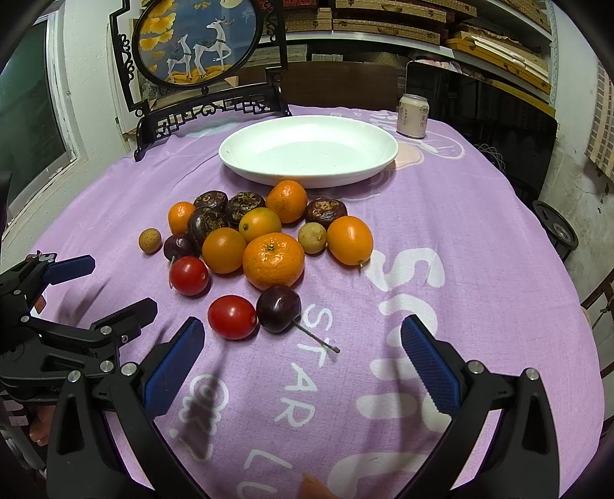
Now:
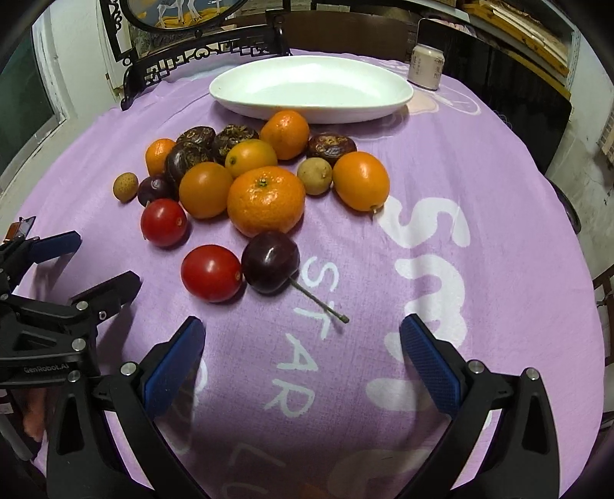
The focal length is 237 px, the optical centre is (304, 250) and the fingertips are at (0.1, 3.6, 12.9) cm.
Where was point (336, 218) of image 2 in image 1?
[330, 273]
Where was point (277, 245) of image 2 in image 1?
[283, 295]
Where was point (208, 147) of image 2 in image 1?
[222, 212]
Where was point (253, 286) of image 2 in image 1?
[265, 327]
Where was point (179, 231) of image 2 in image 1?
[202, 283]
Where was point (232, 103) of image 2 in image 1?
[240, 170]
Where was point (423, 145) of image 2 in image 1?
[406, 199]
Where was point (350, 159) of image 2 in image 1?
[341, 223]
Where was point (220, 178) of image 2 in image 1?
[236, 241]
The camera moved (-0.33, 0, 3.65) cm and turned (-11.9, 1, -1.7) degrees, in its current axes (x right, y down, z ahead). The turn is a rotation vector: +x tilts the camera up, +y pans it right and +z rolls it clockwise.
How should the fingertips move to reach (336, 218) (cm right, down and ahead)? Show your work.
Match in image 1: (330, 273)
Lens distortion: small
Without the rotation = (330, 273) rotated by (11.9, -1, 1.7) degrees = (326, 224)
Disparity in x = 326 - 336 = -10 px
Pixels from centre = 326 - 304 = 22 px
Depth = (focal length * move right - pixels from centre * move ahead) / disparity = (237 * (-0.33) - 22 * 3.65) / (-10) = (-78.21 - 80.3) / (-10) = -158.51 / (-10) = 15.9 cm
Right of the camera = (x - centre x) * depth / focal length = (336 - 304) * 15.9 / 237 = 2.1 cm
Down from the camera = (y - centre y) * depth / focal length = (218 - 250) * 15.9 / 237 = -2.1 cm
Offset = (right, down, depth) - fingertips = (2.1, -2.1, 15.9) - (0.1, 3.6, 12.9) = (2.0, -5.7, 3.0) cm
Between the fingers? no
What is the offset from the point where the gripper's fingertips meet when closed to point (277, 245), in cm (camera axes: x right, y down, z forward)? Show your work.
Match in image 1: (283, 295)
Lens distortion: small
Without the rotation = (283, 295) rotated by (11.9, -1, 1.7) degrees = (279, 245)
Disparity in x = 279 - 277 = 2 px, too small to triangulate
Depth: about 11.1 cm
Right of the camera = (x - centre x) * depth / focal length = (277 - 304) * 11.1 / 237 = -1.3 cm
Down from the camera = (y - centre y) * depth / focal length = (245 - 250) * 11.1 / 237 = -0.2 cm
Offset = (right, down, depth) - fingertips = (-1.3, -0.2, 11.1) - (0.1, 3.6, 12.9) = (-1.4, -3.8, -1.8) cm
Between the fingers? no
